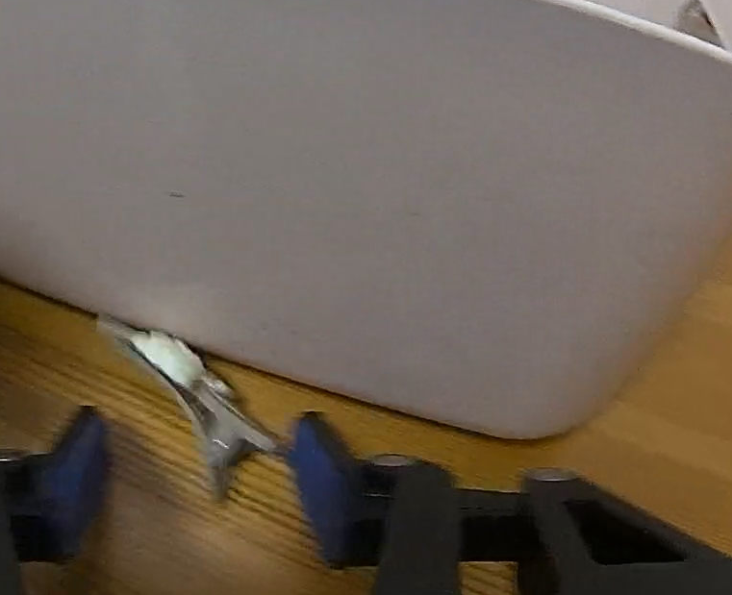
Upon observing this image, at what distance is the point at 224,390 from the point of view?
17.1 centimetres

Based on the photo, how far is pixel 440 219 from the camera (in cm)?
11.8

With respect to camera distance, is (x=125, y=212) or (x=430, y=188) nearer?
(x=430, y=188)

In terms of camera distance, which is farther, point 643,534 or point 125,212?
point 125,212

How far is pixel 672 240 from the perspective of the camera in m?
0.115

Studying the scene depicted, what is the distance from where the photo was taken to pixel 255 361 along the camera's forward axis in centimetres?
16.8

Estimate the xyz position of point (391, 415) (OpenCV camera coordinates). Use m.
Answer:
(0.007, 0.030, 0.181)

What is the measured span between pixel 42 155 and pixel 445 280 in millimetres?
80

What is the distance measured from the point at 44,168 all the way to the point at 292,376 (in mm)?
74

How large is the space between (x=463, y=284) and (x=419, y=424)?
0.063 metres

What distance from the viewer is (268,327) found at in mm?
153

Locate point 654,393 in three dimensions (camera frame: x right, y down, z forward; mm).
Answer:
(89, 29, 206)

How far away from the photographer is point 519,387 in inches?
5.98

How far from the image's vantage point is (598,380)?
15.3 cm

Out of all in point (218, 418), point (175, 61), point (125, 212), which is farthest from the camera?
point (218, 418)

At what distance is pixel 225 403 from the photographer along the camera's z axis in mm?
169

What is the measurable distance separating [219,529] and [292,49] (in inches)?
4.17

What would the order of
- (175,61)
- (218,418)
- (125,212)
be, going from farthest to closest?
(218,418) → (125,212) → (175,61)

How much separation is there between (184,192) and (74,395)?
71mm

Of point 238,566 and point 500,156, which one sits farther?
point 238,566

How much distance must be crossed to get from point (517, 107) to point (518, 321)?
1.89 inches

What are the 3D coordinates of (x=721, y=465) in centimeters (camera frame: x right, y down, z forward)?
(10.8, 5.0, 19.2)

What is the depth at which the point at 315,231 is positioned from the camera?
127mm
